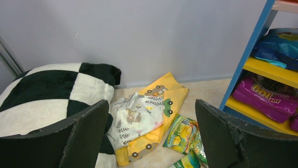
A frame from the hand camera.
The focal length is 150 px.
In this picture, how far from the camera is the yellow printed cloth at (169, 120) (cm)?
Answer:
about 54.1 centimeters
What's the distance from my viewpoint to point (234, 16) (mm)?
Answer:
about 586 millimeters
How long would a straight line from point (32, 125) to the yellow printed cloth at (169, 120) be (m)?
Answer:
about 0.388 meters
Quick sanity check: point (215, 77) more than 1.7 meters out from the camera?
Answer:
no
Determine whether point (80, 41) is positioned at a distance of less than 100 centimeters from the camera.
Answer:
yes
